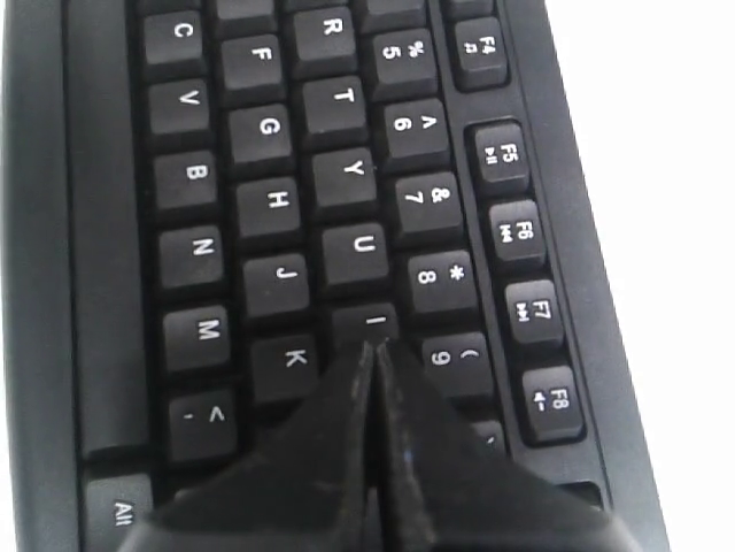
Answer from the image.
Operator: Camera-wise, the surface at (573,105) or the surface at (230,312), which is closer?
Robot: The surface at (230,312), it seems.
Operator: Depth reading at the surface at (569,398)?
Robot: Its depth is about 4.9 inches.
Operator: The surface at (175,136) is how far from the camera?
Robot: Approximately 5.5 inches.
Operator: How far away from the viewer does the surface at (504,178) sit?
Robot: The surface at (504,178) sits about 5.3 inches away.
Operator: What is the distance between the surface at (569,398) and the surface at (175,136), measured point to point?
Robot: roughly 4.4 inches
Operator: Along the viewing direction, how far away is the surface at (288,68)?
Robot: The surface at (288,68) sits about 5.6 inches away.
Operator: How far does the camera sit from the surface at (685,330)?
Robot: Estimated at 5.7 inches.
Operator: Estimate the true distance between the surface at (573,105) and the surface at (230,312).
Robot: Roughly 4.3 inches.
